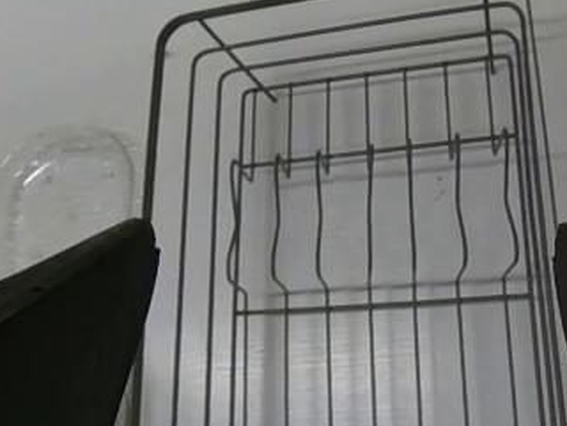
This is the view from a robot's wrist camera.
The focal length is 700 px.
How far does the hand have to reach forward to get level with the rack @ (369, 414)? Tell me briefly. 0.08 m ahead.
